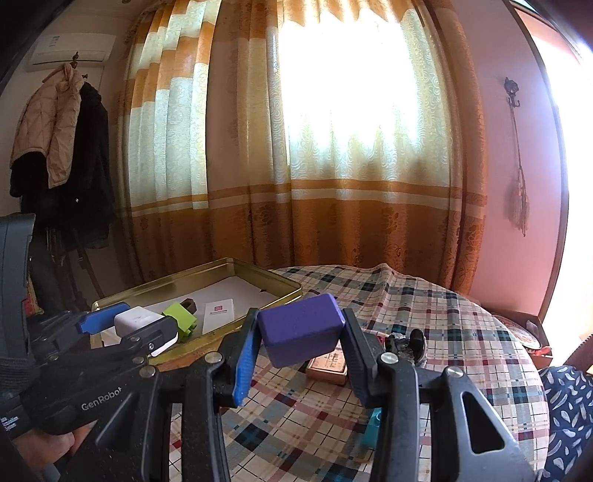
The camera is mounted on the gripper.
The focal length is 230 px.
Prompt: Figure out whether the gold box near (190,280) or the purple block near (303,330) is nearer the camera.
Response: The purple block

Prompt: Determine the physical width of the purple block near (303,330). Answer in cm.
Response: 3.7 cm

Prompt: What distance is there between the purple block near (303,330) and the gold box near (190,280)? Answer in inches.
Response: 13.5 in

